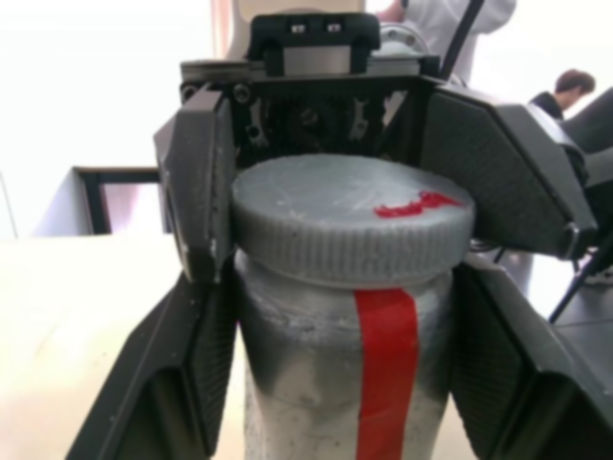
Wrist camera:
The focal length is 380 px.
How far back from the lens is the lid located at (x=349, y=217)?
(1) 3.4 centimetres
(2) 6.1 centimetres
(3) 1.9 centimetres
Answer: 2
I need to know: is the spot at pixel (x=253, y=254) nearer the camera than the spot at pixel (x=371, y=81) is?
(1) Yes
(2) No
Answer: 1
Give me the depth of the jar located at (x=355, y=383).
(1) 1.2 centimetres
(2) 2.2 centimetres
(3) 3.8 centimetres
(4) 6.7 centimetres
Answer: 4
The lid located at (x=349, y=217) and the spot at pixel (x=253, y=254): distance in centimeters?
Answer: 1.8 centimetres.
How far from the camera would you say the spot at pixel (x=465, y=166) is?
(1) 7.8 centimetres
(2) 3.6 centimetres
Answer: 1
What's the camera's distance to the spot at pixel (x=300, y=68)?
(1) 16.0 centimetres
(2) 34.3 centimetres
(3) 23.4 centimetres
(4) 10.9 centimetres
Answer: 4
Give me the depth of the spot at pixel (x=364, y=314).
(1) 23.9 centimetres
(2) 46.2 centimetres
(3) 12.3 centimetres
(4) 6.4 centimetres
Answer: 4
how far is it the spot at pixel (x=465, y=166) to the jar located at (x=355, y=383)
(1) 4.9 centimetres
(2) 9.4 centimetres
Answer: 1
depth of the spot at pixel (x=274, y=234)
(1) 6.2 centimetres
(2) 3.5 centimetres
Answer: 1
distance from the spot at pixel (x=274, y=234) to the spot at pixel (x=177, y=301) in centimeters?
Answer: 2.4 centimetres.
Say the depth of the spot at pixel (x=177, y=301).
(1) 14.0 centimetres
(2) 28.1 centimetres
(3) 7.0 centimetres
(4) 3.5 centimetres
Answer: 3
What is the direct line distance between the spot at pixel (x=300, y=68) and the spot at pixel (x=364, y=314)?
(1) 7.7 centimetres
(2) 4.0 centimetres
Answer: 1
